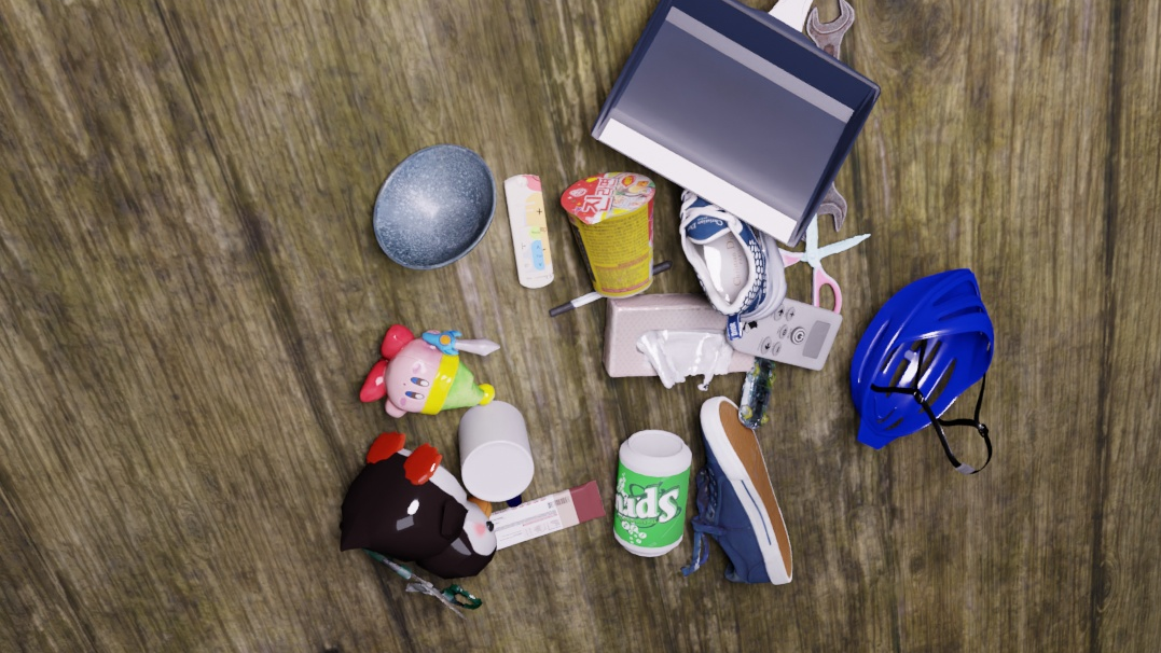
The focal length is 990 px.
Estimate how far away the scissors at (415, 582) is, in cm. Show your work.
Edge pixels: (365, 551), (477, 607)
Physical span across the view ≈ 14.8 cm
Span in the image = √((477 − 365)² + (607 − 551)²) = 125 px
Depth = focal length × physical span ÷ span in the image = 990 × 14.8 ÷ 125 = 117.2 cm
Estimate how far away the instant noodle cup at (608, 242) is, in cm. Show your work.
Edge pixels: (608, 172), (608, 298)
Physical span across the view ≈ 13.6 cm
Span in the image = 298 − 172 = 126 px
Depth = focal length × physical span ÷ span in the image = 990 × 13.6 ÷ 126 = 106.9 cm
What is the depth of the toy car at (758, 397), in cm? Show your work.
Edge pixels: (762, 358), (751, 429)
Physical span across the view ≈ 8.8 cm
Span in the image = √((762 − 751)² + (429 − 358)²) = 72 px
Depth = focal length × physical span ÷ span in the image = 990 × 8.8 ÷ 72 = 121.0 cm
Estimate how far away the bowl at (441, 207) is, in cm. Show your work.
Edge pixels: (433, 145), (433, 269)
Physical span across the view ≈ 12.8 cm
Span in the image = 269 − 145 = 124 px
Depth = focal length × physical span ÷ span in the image = 990 × 12.8 ÷ 124 = 102.2 cm
